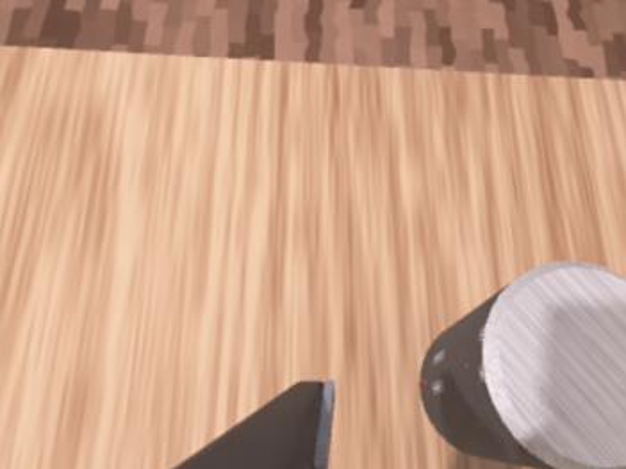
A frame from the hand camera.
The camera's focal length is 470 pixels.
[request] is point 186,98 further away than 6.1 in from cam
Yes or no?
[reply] Yes
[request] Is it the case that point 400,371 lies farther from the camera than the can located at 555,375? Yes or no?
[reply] Yes
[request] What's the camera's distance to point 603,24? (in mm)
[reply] 1306 mm
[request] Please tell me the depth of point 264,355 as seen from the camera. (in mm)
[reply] 256 mm
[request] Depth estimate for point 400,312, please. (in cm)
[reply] 26.4 cm
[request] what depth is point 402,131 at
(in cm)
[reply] 31.0 cm
